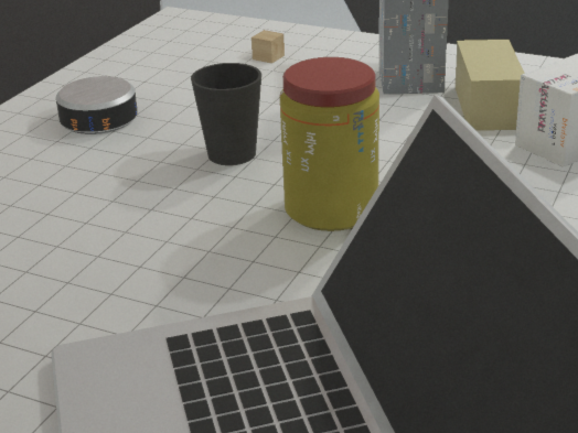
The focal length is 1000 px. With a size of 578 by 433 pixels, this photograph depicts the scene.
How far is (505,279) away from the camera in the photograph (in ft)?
1.94

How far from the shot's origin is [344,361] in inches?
28.09

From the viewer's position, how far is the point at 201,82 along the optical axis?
1.00m

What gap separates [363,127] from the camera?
0.84m

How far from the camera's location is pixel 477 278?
0.61 metres

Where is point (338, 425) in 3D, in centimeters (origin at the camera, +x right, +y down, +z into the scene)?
(3.2, 13.7, 65.8)

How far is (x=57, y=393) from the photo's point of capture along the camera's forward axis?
697 mm

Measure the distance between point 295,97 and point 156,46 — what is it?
1.669ft

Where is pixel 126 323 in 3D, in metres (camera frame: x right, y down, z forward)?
(-0.126, 0.083, 0.783)

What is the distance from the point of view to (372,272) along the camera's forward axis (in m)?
0.72

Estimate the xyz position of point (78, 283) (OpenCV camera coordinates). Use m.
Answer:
(-0.173, 0.055, 0.833)

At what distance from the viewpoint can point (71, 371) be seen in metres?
0.72

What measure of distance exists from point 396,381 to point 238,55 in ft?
2.27

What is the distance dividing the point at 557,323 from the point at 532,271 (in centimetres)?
4.1

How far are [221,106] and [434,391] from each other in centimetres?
43.3

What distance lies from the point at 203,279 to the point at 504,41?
49.1 centimetres

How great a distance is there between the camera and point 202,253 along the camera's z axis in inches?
34.04
